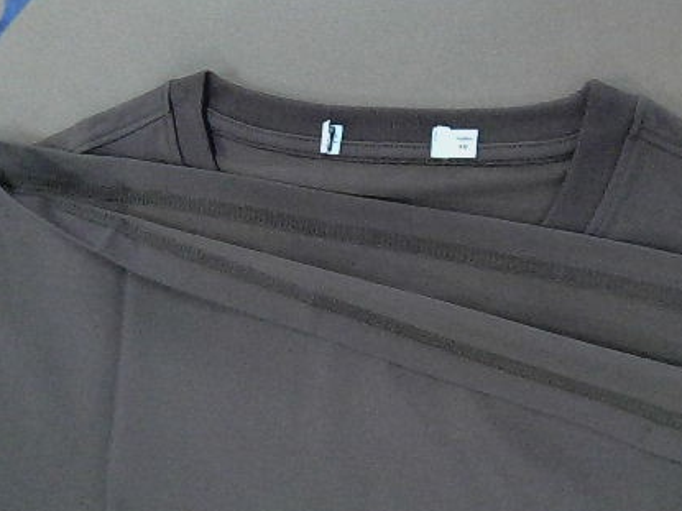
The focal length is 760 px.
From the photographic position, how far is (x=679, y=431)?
1.003 ft

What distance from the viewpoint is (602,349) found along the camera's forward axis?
311mm

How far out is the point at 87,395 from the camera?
1.274 ft

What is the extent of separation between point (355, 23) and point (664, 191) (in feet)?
0.478

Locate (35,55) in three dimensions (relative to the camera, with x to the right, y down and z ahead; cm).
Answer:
(-14.7, -9.7, 37.3)

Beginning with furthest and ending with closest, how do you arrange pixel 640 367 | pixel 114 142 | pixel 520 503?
pixel 114 142, pixel 520 503, pixel 640 367

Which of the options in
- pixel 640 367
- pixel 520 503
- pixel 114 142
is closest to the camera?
pixel 640 367

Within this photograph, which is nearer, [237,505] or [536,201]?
[536,201]

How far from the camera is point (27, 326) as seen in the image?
15.52 inches

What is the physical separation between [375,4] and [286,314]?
142mm

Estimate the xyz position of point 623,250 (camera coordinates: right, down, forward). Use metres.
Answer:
(0.115, -0.002, 0.305)

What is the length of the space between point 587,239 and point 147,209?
20.2 centimetres

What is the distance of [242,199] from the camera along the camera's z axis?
1.152 ft

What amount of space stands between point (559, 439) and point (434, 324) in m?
0.072

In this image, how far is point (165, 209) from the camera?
1.191ft

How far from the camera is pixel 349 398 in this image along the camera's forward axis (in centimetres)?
34.7

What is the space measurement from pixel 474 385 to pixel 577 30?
0.153 meters

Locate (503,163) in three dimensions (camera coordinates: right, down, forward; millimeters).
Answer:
(68, -38, 315)

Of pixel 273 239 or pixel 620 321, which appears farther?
pixel 273 239

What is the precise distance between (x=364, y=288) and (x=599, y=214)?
0.344 feet

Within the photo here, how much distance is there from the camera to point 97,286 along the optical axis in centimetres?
37.9

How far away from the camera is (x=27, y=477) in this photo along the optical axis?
1.334ft

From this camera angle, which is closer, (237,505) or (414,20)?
(414,20)
